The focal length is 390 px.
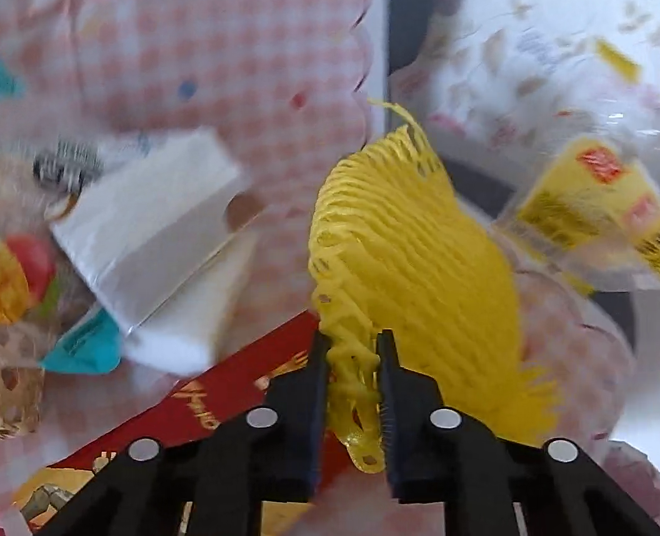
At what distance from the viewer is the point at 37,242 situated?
134 millimetres

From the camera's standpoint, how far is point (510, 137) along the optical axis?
1.831 feet

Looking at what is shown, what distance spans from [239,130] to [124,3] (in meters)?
0.16

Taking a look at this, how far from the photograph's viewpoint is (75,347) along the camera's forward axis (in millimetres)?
147

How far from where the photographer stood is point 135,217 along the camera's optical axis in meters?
0.17

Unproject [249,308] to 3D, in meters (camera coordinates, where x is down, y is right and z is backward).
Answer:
(0.025, -0.049, -0.233)

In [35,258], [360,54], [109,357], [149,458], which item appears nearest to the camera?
[149,458]

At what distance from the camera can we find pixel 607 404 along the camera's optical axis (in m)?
0.21

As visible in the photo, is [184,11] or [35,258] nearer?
[35,258]

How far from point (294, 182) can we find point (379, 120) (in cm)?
13.1

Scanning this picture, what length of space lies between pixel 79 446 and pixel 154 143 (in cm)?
18.3

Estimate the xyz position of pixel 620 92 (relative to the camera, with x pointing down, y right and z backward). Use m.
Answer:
(-0.248, 0.415, -0.393)

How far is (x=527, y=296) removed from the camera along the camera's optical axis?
27.2 centimetres

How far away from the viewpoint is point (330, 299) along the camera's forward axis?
12.5 cm

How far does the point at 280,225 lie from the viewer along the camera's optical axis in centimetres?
30.6

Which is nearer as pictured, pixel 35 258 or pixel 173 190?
pixel 35 258

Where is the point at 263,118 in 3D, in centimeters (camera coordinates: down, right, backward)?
(-13.8, -6.3, -33.6)

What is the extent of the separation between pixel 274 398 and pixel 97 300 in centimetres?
11.8

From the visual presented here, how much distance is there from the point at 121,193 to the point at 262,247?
126 millimetres

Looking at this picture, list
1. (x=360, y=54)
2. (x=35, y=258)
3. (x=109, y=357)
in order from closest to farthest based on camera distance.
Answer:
(x=35, y=258) < (x=109, y=357) < (x=360, y=54)

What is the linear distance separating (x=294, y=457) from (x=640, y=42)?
0.62 metres

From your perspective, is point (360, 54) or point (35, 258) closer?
point (35, 258)

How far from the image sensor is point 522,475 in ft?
0.21
